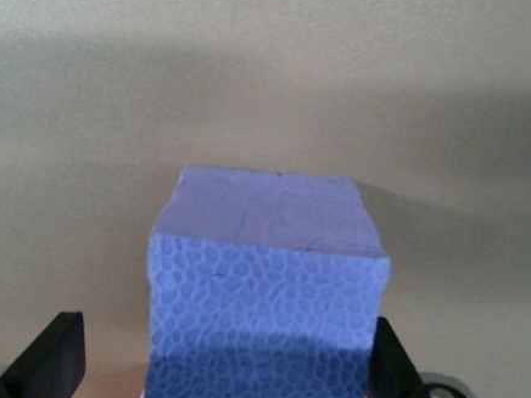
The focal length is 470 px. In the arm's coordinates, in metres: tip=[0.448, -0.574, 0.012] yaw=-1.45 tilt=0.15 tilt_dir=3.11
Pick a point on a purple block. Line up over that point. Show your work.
Purple block: pixel (267, 308)
Spot straight below the gripper: (223, 340)
Error right in the picture: about 0.015 m
Error up in the picture: about 0.033 m
Picture right, in the arm's axes = (cos(yaw), sin(yaw)) = (cos(-1.45), sin(-1.45)) = (0.121, -0.993)
Picture up, in the arm's axes = (-sin(yaw), cos(yaw)) = (0.993, 0.121)
Move = error right * picture right + error up * picture up = 0.015 * (0.121, -0.993) + 0.033 * (0.993, 0.121) = (0.035, -0.011) m
Goal = tip + move = (0.448, -0.574) + (0.035, -0.011) = (0.483, -0.585) m
Distance to move = sqrt(0.035^2 + (-0.011)^2) = 0.037 m
Lined up already (within 0.02 m)? 0.037 >= 0.02, so no
